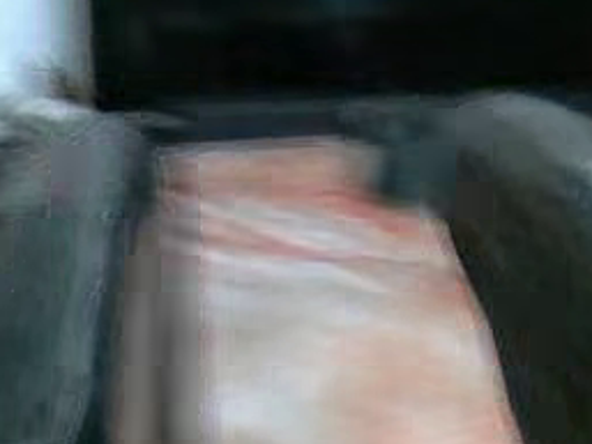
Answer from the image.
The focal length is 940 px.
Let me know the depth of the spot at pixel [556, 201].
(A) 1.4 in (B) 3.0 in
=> B
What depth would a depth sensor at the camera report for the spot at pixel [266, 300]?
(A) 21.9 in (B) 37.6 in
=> A
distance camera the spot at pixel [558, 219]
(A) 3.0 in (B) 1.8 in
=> A
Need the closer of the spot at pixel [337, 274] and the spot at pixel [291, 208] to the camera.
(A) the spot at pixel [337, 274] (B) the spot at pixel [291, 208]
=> A
